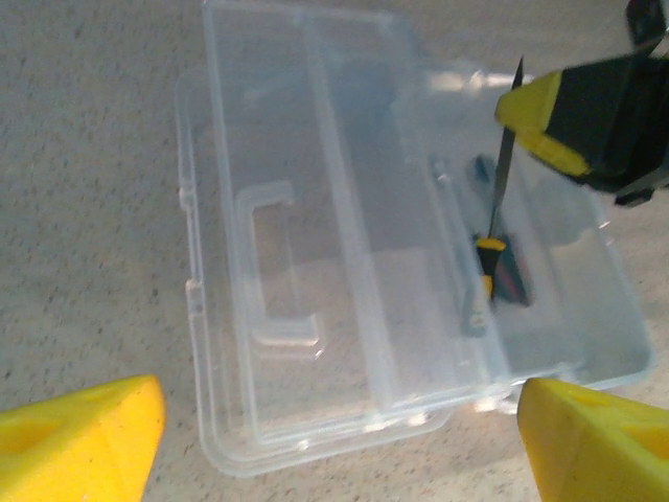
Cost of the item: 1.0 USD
Q1. Give me the range from the camera to the spot located at (277, 267). Report lengths in centimetres. Roughly is fine. Say it as you would aloud.
A1. thirty-one centimetres

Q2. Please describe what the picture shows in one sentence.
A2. A clear plastic box with its lid open rests on a speckled surface, with a few tools inside it, while a black and yellow gripper holds a screwdriver-like tool over it and two yellow gripper fingers appear at the lower corners.

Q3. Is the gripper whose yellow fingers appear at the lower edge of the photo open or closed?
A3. It is open.

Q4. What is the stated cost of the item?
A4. The stated cost of the item is 1.0 USD.

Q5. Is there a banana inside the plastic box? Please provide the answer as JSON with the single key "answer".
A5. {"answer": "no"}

